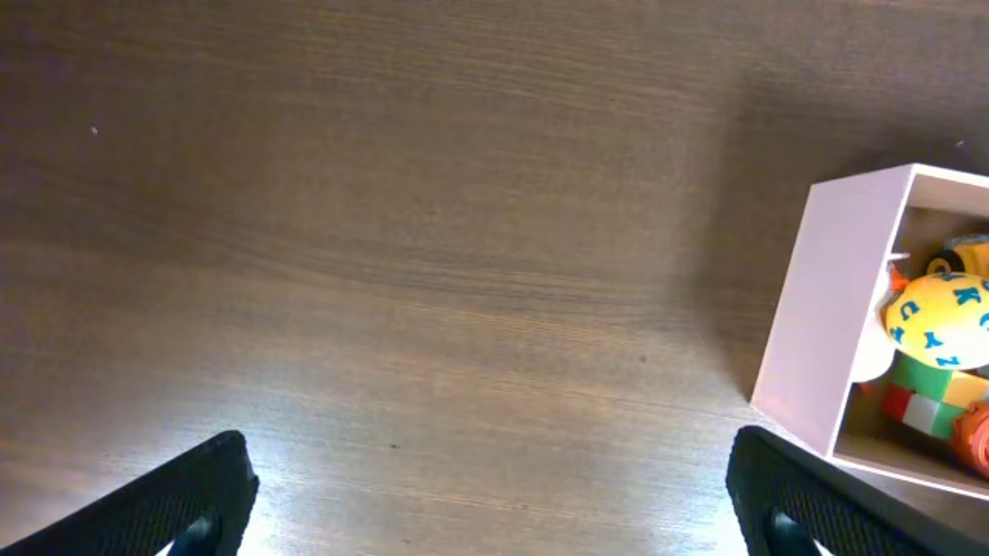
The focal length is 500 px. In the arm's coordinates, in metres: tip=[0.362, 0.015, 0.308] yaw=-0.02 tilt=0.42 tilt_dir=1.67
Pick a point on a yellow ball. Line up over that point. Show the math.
Yellow ball: at (940, 322)
Spot straight below the gripper: (516, 304)
Gap right in the image ≈ 0.270 m
Gap up in the image ≈ -0.001 m
Image right, in the arm's axes = (cos(yaw), sin(yaw)) = (cos(-0.02), sin(-0.02)) = (1.000, -0.020)
Image up, in the arm's axes = (-sin(yaw), cos(yaw)) = (0.020, 1.000)
Move = gap right · image right + gap up · image up = 0.270 · (1.000, -0.020) + (-0.001) · (0.020, 1.000) = (0.270, -0.006) m
New position = tip + move = (0.362, 0.015) + (0.270, -0.006) = (0.632, 0.009) m
Length of the move = √(0.270² + (-0.006)²) = 0.270 m
Lined up before the move (within 0.02 m)? 0.270 ≥ 0.02, so no
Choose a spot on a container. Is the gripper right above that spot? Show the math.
Container: at (818, 323)
Spot straight below the gripper: (516, 304)
Gap right in the image ≈ 0.208 m
Gap up in the image ≈ -0.006 m
Image right, in the arm's axes = (cos(yaw), sin(yaw)) = (cos(-0.02), sin(-0.02)) = (1.000, -0.020)
Image up, in the arm's axes = (-sin(yaw), cos(yaw)) = (0.020, 1.000)
Move = gap right · image right + gap up · image up = 0.208 · (1.000, -0.020) + (-0.006) · (0.020, 1.000) = (0.208, -0.010) m
New position = tip + move = (0.362, 0.015) + (0.208, -0.010) = (0.570, 0.005) m
Length of the move = √(0.208² + (-0.010)²) = 0.208 m
Lined up (within 0.02 m)? 0.208 ≥ 0.02, so no
